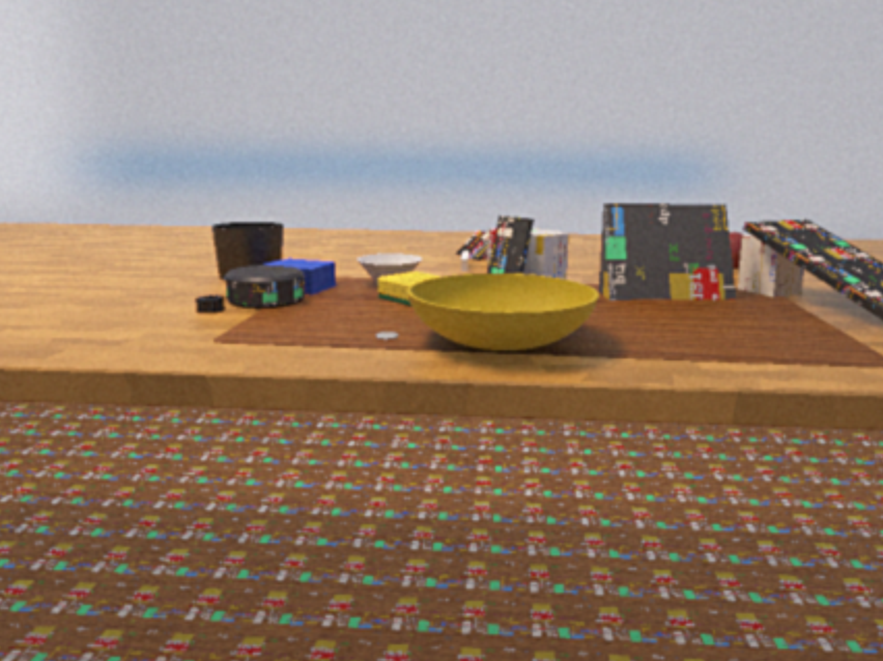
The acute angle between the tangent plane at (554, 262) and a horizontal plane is 90 degrees.
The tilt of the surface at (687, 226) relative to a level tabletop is 67 degrees.
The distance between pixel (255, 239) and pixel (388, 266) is 18.2 cm.
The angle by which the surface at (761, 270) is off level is 90 degrees.
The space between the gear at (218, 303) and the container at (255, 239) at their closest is 14.3 cm.
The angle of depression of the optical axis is 15 degrees.
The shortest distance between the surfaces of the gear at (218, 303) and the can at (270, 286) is 0.8 cm.
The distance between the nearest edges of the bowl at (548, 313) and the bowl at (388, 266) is 15.4 cm.
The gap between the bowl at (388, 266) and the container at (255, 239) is 11.4 cm.
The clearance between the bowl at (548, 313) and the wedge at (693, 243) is 13.9 cm.
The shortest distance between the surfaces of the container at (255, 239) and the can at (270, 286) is 8.0 cm.
